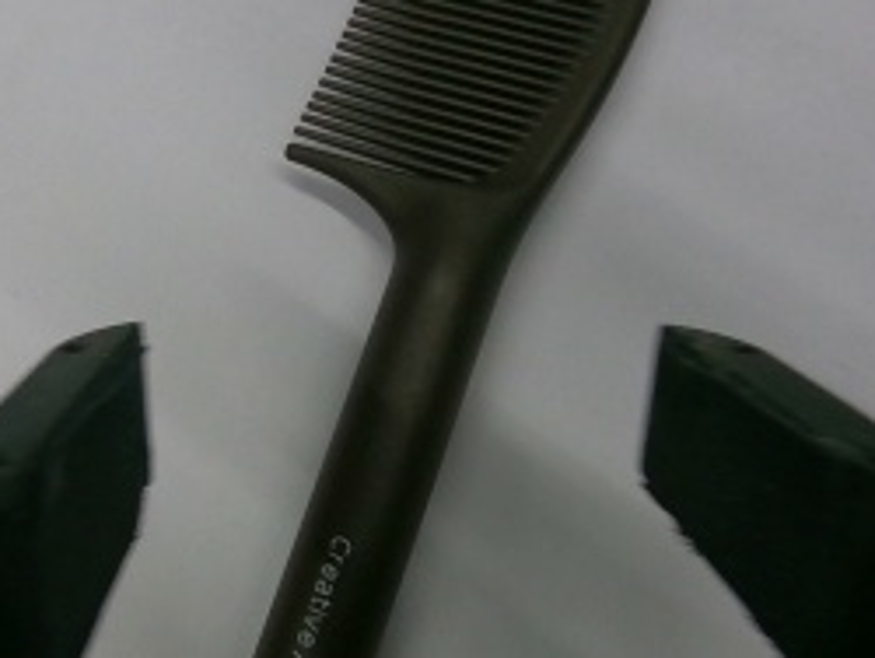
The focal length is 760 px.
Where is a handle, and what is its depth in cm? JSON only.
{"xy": [362, 526], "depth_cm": 12.3}
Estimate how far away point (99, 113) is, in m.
0.15
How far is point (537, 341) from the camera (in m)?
0.14
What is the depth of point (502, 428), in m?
0.14
